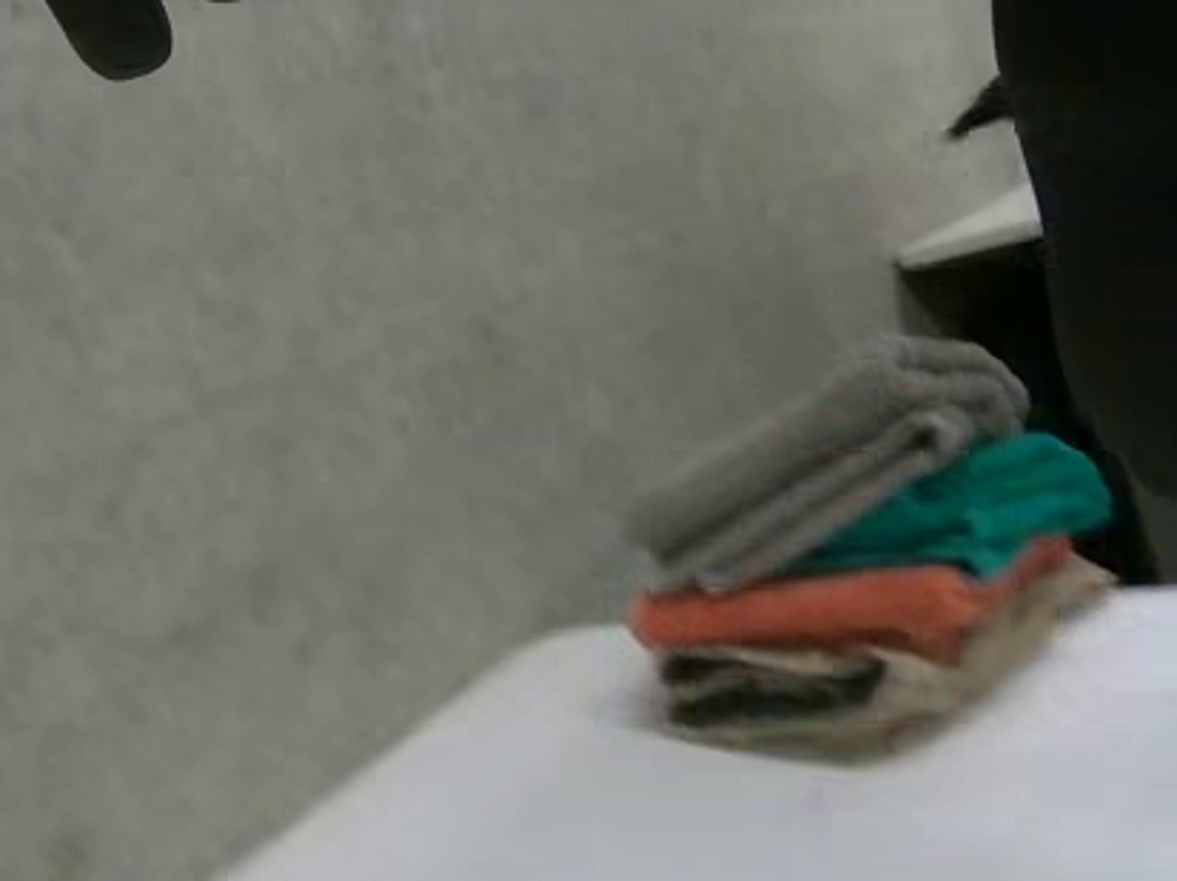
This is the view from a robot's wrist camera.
true width of the cloth located at [904, 411] (inches):
2.7
the cloth located at [904, 411] end-to-end length (inches):
9.2
measured depth of the garment located at [1024, 486] (inches):
24.2
